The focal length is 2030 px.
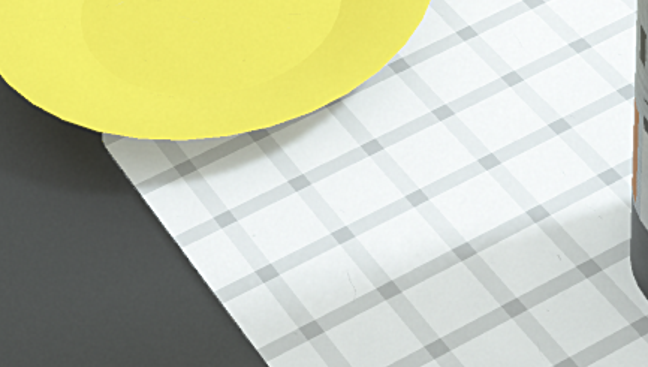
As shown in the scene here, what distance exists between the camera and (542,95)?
88.7 centimetres

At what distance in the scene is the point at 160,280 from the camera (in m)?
0.837

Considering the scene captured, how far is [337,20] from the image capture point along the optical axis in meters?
0.926

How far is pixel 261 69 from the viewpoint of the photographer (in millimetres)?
909

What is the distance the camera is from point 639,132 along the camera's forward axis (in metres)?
0.750

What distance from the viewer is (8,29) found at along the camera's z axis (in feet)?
3.024

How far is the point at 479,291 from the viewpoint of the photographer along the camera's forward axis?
2.672 feet

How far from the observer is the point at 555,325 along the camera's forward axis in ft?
2.621

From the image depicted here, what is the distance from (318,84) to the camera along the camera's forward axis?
2.898 ft
